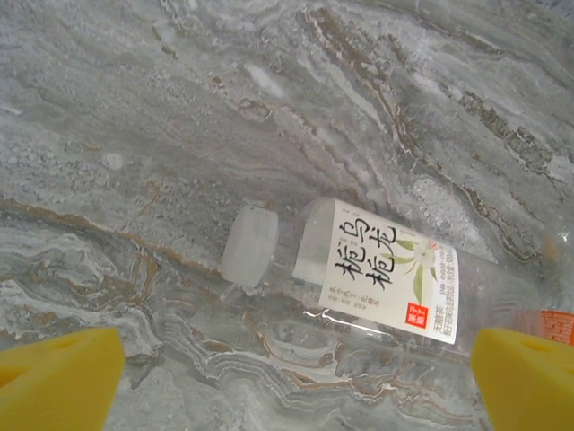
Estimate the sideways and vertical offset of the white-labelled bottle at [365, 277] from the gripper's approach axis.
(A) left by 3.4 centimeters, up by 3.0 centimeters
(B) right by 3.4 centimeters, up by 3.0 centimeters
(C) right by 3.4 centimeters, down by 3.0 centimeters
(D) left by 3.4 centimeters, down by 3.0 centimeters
(C) right by 3.4 centimeters, down by 3.0 centimeters

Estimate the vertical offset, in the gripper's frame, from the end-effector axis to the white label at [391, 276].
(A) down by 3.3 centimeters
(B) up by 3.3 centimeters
(A) down by 3.3 centimeters

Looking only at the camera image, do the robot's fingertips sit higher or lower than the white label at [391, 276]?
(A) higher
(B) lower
(B) lower

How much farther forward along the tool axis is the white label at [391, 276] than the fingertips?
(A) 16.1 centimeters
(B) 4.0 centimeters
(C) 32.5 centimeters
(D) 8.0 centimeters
(D) 8.0 centimeters

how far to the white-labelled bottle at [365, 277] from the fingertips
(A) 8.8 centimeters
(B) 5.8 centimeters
(A) 8.8 centimeters

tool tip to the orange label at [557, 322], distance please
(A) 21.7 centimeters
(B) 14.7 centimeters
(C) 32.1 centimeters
(A) 21.7 centimeters

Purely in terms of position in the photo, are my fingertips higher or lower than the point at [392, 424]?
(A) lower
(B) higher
(B) higher

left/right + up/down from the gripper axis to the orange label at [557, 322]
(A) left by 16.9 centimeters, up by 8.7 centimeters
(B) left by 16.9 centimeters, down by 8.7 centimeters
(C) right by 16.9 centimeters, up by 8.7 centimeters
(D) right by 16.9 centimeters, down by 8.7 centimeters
(D) right by 16.9 centimeters, down by 8.7 centimeters

